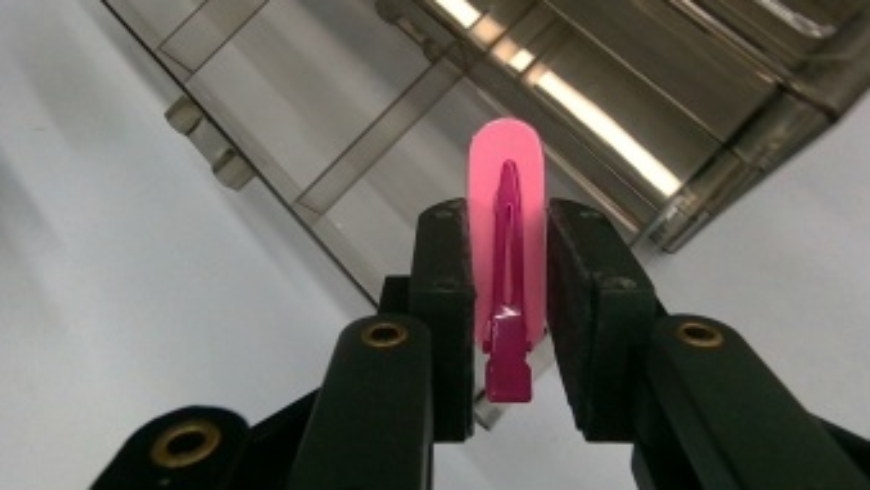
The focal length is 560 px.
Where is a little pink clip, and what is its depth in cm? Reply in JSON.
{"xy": [506, 201], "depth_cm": 9.3}
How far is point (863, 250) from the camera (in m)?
0.179
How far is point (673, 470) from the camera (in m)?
0.067
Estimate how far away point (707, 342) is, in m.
0.070
